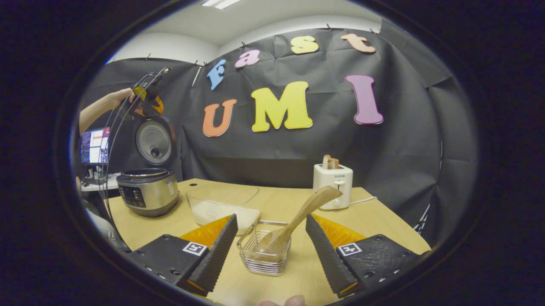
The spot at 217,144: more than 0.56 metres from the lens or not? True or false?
true
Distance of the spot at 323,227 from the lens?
0.108 metres
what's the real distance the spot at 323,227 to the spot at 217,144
0.906 metres
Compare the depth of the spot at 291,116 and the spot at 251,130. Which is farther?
the spot at 251,130
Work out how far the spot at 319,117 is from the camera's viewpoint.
0.618 metres
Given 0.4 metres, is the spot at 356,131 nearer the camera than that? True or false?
false
